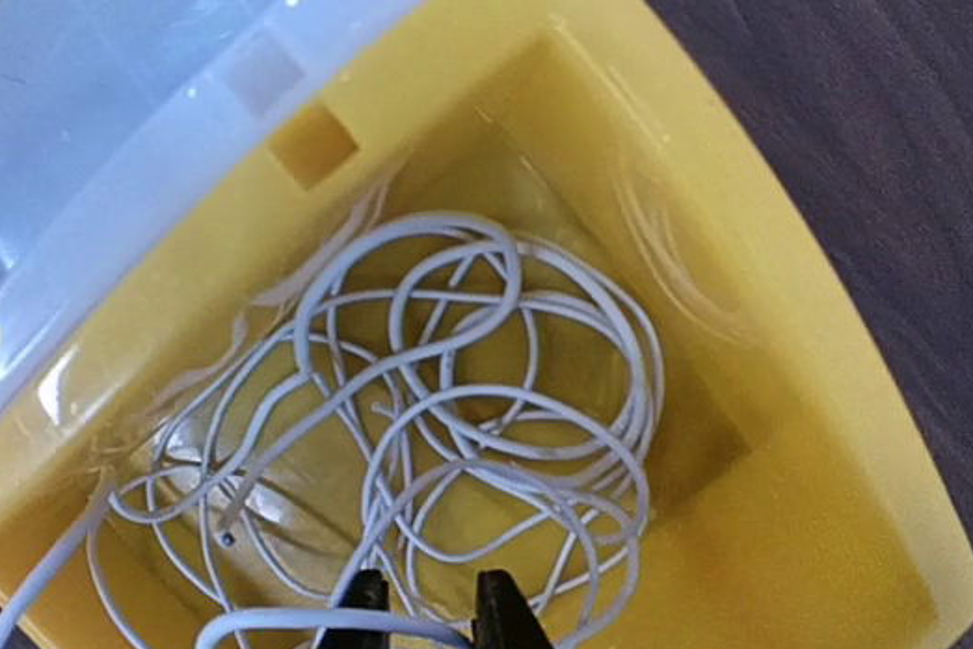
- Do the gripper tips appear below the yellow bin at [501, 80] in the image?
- yes
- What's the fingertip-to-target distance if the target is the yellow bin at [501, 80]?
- 7.9 cm
